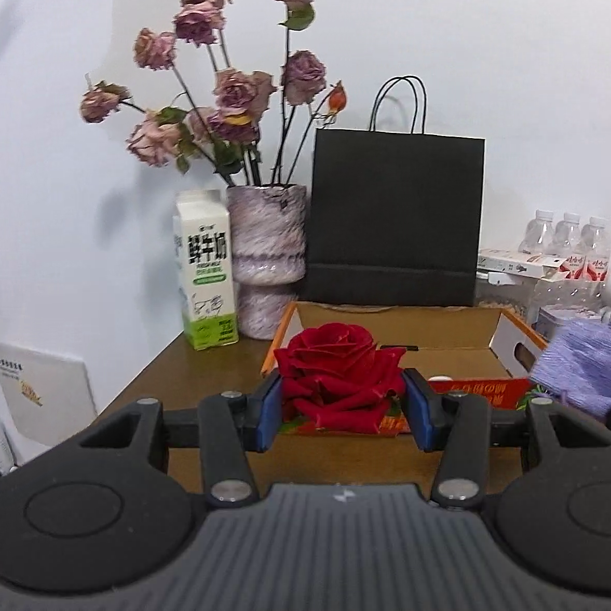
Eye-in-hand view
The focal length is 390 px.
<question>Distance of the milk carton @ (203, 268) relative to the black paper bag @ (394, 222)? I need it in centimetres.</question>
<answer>28.5</answer>
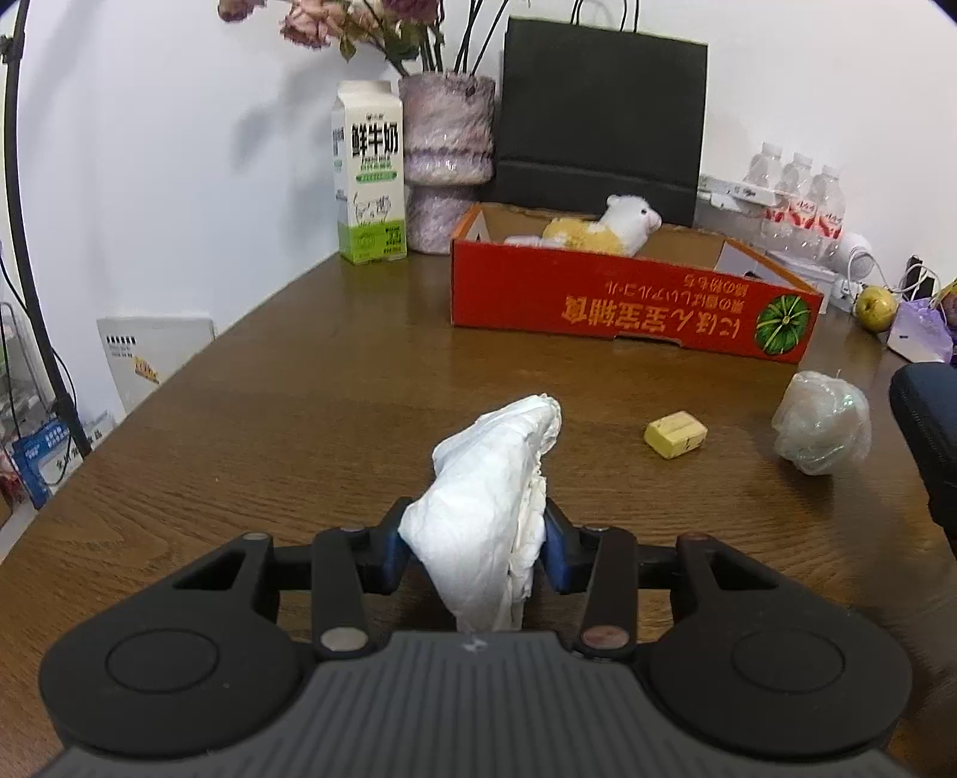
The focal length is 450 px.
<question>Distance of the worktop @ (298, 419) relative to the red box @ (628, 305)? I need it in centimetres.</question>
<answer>25.2</answer>
